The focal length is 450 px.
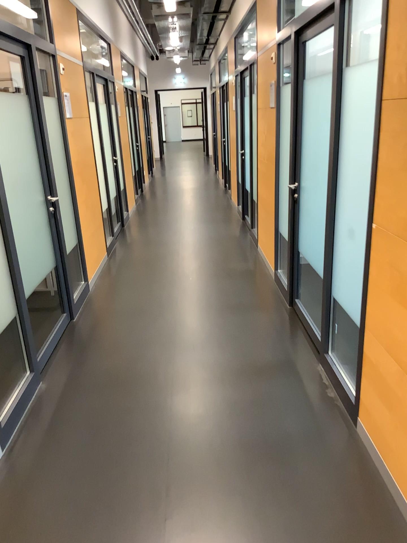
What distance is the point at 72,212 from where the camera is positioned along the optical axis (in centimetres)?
394

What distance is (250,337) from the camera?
3293mm

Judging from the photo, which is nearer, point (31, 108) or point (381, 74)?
point (381, 74)

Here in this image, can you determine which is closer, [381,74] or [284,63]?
[381,74]

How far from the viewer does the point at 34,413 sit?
254 cm

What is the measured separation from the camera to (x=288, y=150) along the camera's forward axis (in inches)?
151

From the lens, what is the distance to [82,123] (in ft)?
14.3

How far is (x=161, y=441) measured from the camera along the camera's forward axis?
2283mm

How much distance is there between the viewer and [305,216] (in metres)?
4.24

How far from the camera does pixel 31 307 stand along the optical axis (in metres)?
3.63

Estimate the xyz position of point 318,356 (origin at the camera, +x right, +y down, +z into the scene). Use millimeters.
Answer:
(760, 598, 2965)

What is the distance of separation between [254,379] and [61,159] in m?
2.28

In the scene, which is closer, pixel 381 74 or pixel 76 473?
pixel 381 74

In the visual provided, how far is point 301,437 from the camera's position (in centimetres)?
226

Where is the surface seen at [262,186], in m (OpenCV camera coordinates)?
(0.62, -0.81, 4.64)

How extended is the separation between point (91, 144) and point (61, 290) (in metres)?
1.85

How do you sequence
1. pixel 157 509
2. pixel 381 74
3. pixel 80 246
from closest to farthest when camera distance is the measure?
1. pixel 381 74
2. pixel 157 509
3. pixel 80 246

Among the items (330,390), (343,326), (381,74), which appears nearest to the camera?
(381,74)

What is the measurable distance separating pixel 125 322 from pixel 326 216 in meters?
1.84

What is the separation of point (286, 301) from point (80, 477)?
2.24m

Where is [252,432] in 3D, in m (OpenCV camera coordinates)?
(0.25, 0.86, 2.31)

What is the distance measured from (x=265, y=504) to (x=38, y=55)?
312cm

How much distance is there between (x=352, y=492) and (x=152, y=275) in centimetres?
307
